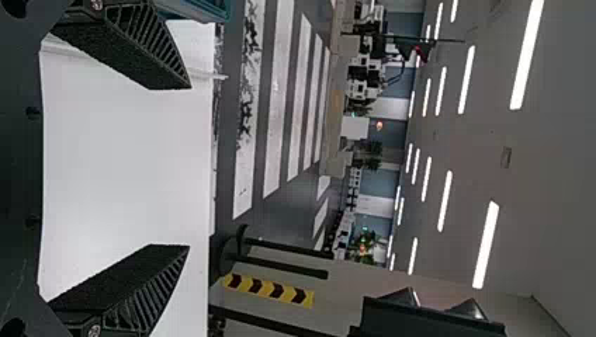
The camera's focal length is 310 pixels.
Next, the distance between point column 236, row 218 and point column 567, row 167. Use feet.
9.4 ft.

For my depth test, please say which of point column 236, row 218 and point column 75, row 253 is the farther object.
Point column 236, row 218.

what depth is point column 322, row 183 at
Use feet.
24.6 ft.

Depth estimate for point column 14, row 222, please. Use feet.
0.4 ft.

